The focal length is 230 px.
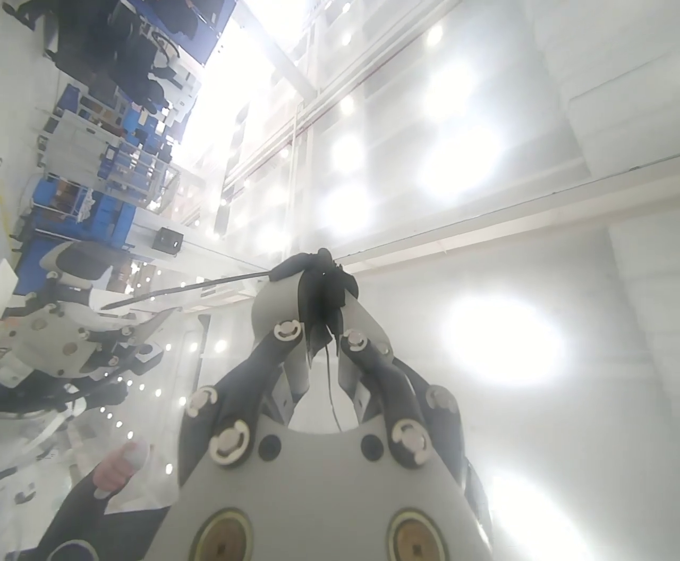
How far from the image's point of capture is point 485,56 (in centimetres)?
557.7

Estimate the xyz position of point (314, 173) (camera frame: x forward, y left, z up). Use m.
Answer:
(8.781, 0.479, 3.896)

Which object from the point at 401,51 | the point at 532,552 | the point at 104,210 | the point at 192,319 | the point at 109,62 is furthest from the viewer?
the point at 192,319

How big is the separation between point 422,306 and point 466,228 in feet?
6.423

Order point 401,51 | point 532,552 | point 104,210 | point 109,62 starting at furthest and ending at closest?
point 401,51 → point 104,210 → point 532,552 → point 109,62

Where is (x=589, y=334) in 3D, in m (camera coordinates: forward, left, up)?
(3.884, -4.316, -0.920)

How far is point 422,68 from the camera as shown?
671.8cm

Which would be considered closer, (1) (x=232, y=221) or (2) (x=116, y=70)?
(2) (x=116, y=70)

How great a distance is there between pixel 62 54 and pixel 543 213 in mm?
7005

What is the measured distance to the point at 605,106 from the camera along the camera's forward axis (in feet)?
13.404

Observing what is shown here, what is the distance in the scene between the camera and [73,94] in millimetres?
4326

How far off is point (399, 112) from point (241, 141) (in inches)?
294.13

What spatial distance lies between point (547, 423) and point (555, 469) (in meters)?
0.634

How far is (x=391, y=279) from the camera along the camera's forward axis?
20.488ft

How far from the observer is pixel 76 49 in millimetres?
2525

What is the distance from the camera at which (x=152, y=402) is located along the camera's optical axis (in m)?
9.309

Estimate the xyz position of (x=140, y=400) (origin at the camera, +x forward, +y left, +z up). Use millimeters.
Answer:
(9566, 7544, -4906)

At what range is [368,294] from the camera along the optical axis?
6.587 metres

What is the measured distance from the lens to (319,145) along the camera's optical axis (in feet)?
29.618

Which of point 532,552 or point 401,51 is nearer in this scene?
point 532,552

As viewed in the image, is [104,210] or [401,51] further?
[401,51]

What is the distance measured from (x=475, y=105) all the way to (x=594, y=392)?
6067 millimetres

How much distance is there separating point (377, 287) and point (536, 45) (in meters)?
6.133
